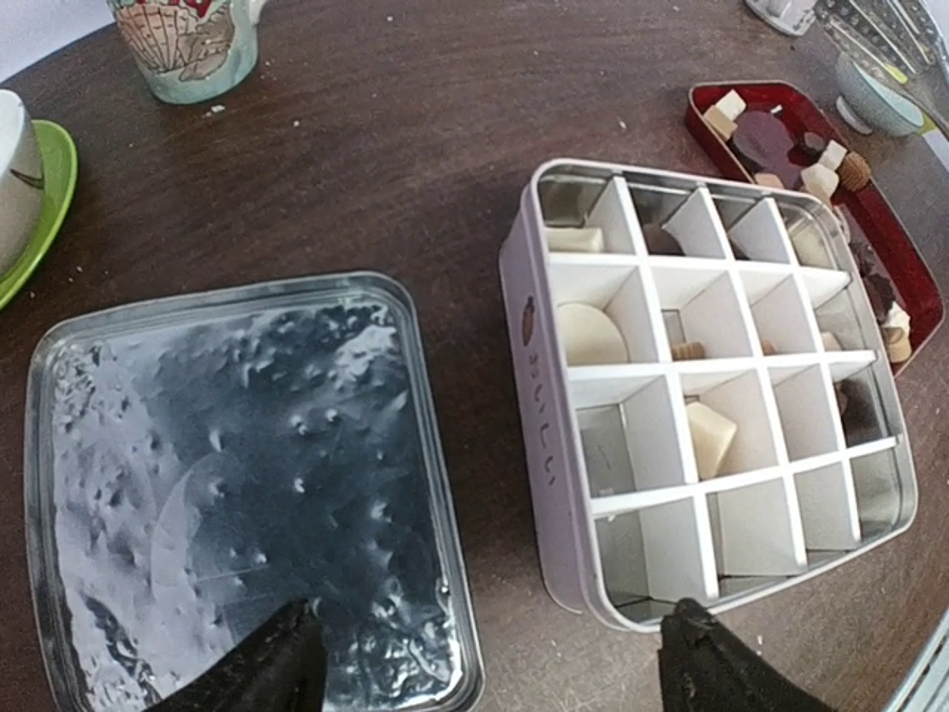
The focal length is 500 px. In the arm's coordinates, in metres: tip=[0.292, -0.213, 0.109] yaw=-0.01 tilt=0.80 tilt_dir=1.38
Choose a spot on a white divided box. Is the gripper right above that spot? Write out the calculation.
White divided box: at (811, 488)
Going straight down, the gripper lands at: (446, 592)
Gap right in the picture ≈ 0.159 m
Gap up in the picture ≈ 0.035 m
Picture right, in the arm's axes = (cos(yaw), sin(yaw)) = (cos(-0.01), sin(-0.01)) = (1.000, -0.010)
Picture up, in the arm's axes = (-sin(yaw), cos(yaw)) = (0.010, 1.000)
Move = gap right × picture right + gap up × picture up = 0.159 × (1.000, -0.010) + 0.035 × (0.010, 1.000) = (0.159, 0.033) m
New position = tip + move = (0.292, -0.213) + (0.159, 0.033) = (0.451, -0.180) m
Distance to move = √(0.159² + 0.033²) = 0.162 m
Lined up (within 0.02 m)? 0.162 ≥ 0.02, so no
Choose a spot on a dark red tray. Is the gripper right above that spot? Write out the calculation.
Dark red tray: at (868, 206)
Going straight down, the gripper lands at: (446, 592)
Gap right in the picture ≈ 0.336 m
Gap up in the picture ≈ 0.259 m
Picture right, in the arm's axes = (cos(yaw), sin(yaw)) = (cos(-0.01), sin(-0.01)) = (1.000, -0.010)
Picture up, in the arm's axes = (-sin(yaw), cos(yaw)) = (0.010, 1.000)
Move = gap right × picture right + gap up × picture up = 0.336 × (1.000, -0.010) + 0.259 × (0.010, 1.000) = (0.339, 0.256) m
New position = tip + move = (0.292, -0.213) + (0.339, 0.256) = (0.631, 0.043) m
Distance to move = √(0.339² + 0.256²) = 0.425 m
Lined up (within 0.02 m)? 0.425 ≥ 0.02, so no
